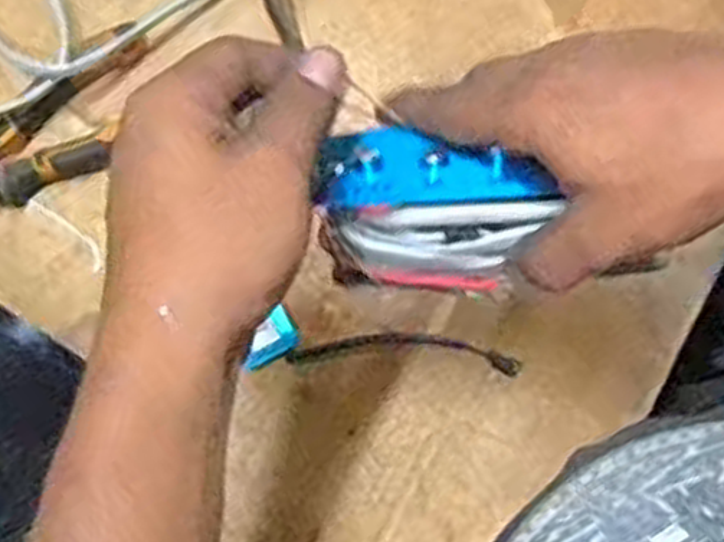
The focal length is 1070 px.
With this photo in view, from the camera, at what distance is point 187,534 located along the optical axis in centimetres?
32.5

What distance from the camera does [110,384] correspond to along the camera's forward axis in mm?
332

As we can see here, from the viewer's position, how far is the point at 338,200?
0.41 metres

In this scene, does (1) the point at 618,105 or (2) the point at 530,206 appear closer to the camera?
(1) the point at 618,105

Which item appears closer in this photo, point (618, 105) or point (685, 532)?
point (685, 532)

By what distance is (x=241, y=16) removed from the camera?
63.7 cm

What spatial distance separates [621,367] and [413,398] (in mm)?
115

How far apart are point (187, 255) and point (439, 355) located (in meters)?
0.28

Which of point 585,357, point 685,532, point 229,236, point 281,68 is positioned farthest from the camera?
point 585,357

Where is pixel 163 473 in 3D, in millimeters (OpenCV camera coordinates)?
(-59, 61, 324)

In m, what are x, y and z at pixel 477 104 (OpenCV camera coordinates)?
(0.042, -0.060, 0.384)

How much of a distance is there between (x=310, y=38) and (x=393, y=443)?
242mm

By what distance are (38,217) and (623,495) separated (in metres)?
0.40

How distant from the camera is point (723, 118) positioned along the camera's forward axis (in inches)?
13.26

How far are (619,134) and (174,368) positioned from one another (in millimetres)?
162

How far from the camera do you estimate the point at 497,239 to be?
415 mm

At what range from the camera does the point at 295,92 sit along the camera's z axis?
0.37 m

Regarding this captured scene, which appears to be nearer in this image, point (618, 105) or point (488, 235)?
point (618, 105)

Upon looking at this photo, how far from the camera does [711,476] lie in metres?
0.33

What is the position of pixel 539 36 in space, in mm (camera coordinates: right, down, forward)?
(105, -138, 629)

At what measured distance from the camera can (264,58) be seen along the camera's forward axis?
38.3cm

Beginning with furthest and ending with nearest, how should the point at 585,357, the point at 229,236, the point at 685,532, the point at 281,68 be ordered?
the point at 585,357, the point at 281,68, the point at 229,236, the point at 685,532

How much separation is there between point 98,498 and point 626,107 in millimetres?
205
